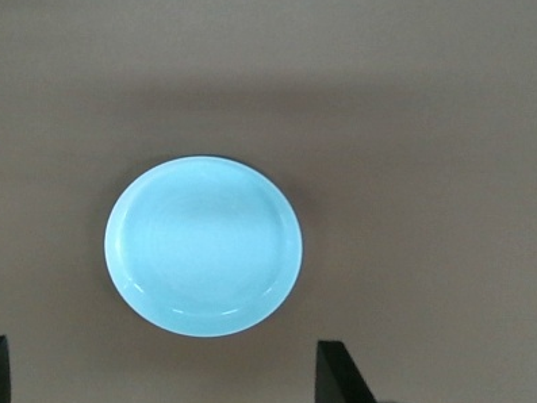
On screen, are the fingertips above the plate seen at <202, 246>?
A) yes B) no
B
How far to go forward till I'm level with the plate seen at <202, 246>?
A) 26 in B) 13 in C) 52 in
B
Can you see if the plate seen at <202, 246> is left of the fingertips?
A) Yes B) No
B
